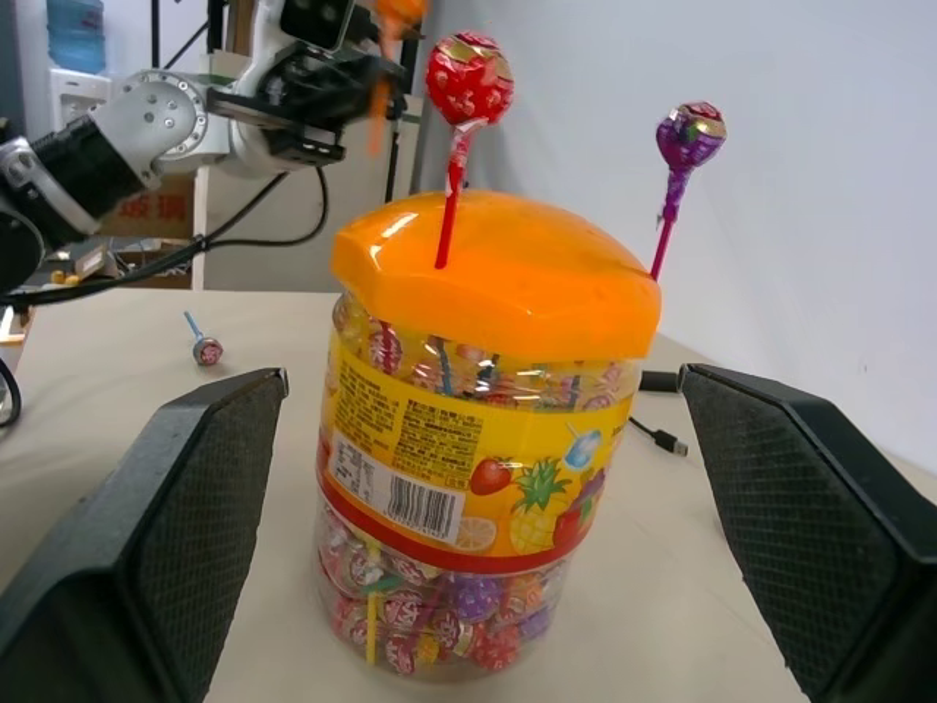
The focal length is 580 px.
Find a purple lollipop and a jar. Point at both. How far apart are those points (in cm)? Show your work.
Purple lollipop: pixel (476, 593), depth ~ 24.0 cm
Jar: pixel (483, 377), depth ~ 20.6 cm
Difference across the image ~ 9.2 cm
Depth difference = 24.0 - 20.6 = 3.4 cm
Total distance = sqrt(difference across the image**2 + depth difference**2) = sqrt(9.2**2 + 3.4**2) = 9.8 cm
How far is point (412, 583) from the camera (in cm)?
24.1
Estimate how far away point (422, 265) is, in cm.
20.3
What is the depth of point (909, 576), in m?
0.055
